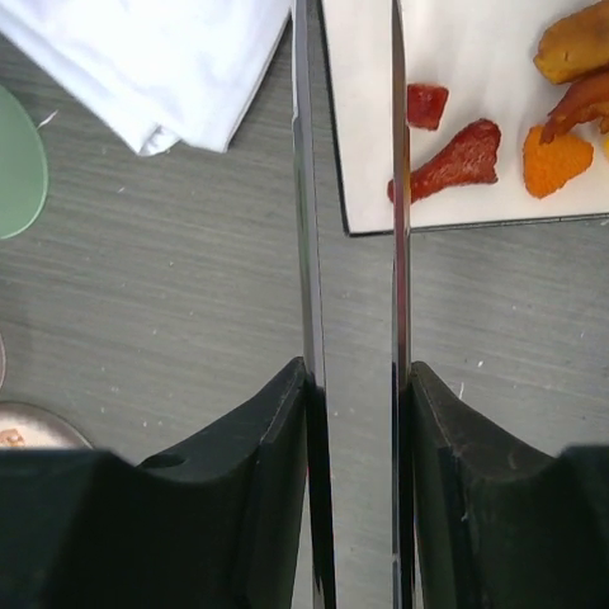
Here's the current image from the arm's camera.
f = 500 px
> From the camera's view, which way would the red strip at pixel (x=456, y=159) have to be slid to move it away from the gripper, right or left?
right
> When adding a border on one side to centre the white plate at pixel (x=500, y=51), which side gets the border, left or right?
right
> Would panning the wrist camera slightly left bring the red strip at pixel (x=456, y=159) nearer the image centre?
no
